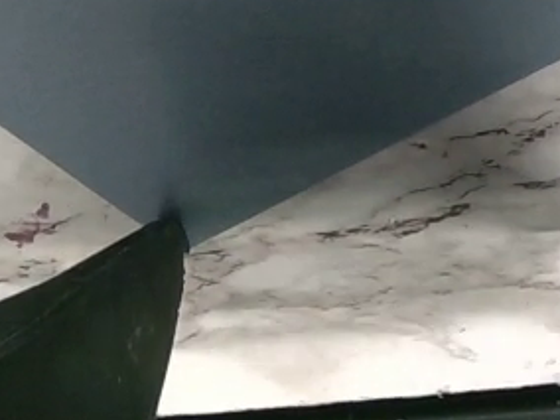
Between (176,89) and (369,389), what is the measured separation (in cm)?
10.3

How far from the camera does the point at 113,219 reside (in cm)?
15.7

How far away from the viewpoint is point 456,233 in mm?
154

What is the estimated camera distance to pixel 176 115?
0.135 metres

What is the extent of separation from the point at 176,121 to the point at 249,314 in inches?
2.27

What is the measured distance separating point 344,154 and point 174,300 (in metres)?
0.041

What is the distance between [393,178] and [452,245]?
2.3cm

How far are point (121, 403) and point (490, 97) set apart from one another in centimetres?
7.6

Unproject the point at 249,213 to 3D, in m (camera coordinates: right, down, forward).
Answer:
(-0.005, 0.001, 0.153)

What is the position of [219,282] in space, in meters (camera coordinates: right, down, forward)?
(-0.012, 0.015, 0.170)

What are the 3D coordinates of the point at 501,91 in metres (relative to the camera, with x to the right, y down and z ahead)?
(0.037, -0.020, 0.126)

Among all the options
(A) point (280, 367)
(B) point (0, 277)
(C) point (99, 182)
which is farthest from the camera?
(A) point (280, 367)

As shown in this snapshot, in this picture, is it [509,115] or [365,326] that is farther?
[365,326]

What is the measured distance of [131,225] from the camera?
0.158m

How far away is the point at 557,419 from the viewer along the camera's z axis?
206mm

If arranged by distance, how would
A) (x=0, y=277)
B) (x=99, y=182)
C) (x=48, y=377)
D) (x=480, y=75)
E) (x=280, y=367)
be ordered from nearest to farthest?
(x=48, y=377), (x=480, y=75), (x=99, y=182), (x=0, y=277), (x=280, y=367)

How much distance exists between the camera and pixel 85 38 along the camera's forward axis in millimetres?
125

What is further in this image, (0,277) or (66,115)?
(0,277)

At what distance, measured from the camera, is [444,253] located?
0.520ft

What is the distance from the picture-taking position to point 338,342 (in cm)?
18.5

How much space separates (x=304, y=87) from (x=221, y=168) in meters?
0.025

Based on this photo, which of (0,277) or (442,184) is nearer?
(442,184)

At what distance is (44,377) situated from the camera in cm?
9.9
